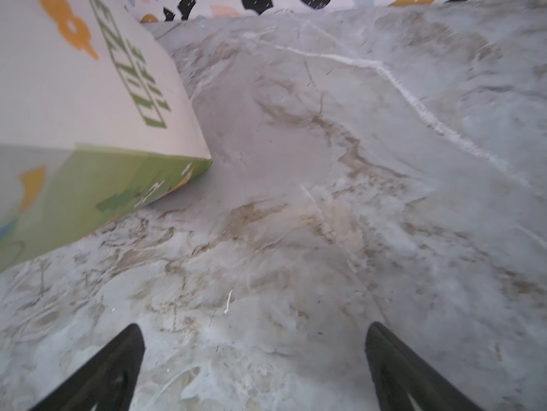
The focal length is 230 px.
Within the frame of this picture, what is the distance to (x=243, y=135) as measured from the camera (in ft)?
0.870

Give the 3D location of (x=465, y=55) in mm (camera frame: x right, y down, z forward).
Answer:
(202, -148, 260)

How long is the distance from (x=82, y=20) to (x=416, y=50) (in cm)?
32.0

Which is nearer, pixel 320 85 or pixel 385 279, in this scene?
pixel 385 279

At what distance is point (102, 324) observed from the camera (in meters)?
0.194

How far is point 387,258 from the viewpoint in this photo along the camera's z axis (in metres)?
0.184

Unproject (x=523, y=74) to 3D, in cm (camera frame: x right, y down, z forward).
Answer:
(23.5, -11.6, 23.7)

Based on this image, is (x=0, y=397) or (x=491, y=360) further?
(x=0, y=397)

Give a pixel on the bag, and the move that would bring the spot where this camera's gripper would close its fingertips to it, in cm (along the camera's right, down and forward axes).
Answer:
[38, 88], offset (-7.7, -9.0, -1.8)

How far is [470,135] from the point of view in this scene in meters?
0.218

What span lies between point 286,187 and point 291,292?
90 mm

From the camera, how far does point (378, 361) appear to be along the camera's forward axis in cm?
8.9

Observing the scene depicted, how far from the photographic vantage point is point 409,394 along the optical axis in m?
0.074

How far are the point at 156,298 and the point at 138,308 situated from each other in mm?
18

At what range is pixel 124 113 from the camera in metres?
0.119

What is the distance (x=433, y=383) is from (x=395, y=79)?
0.278 metres

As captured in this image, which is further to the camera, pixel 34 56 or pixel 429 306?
pixel 429 306

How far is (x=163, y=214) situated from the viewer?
235 mm
